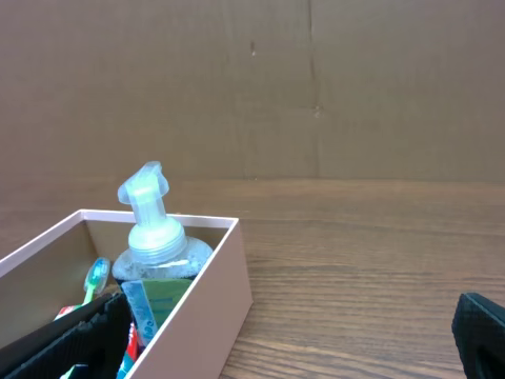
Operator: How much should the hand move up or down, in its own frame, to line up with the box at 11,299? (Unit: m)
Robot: down 0.15 m
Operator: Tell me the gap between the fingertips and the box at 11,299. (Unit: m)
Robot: approx. 0.34 m
